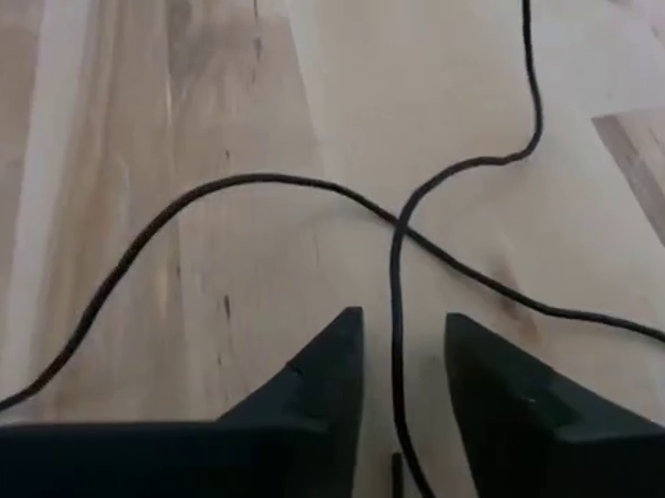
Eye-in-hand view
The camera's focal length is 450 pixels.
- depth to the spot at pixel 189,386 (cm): 11.0
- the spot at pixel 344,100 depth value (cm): 14.9
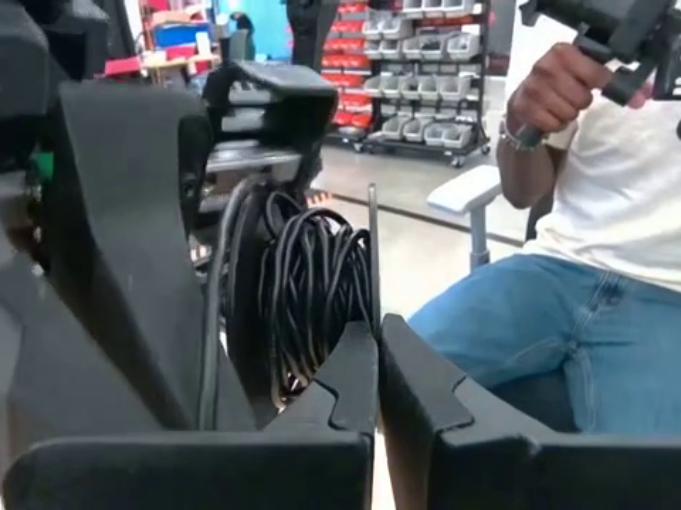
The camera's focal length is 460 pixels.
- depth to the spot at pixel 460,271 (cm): 220.6
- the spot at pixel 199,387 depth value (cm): 7.1
